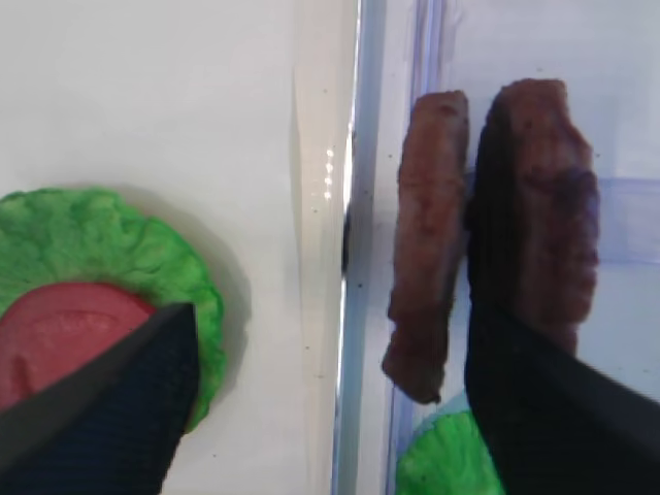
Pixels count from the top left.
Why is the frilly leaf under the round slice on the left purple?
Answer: It isn't purple; it's green.
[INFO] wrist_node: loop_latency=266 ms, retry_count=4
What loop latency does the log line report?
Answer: 266 ms
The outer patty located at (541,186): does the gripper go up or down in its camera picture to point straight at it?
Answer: up
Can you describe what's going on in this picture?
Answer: Dark gripper fingers reach over a pale surface with a red round slice on a frilly green leaf at left, and two brown patty-like pieces stand on edge in a clear container at right.
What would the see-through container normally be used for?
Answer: Holding or storing things.
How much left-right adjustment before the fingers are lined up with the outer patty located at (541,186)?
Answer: right 4.6 cm
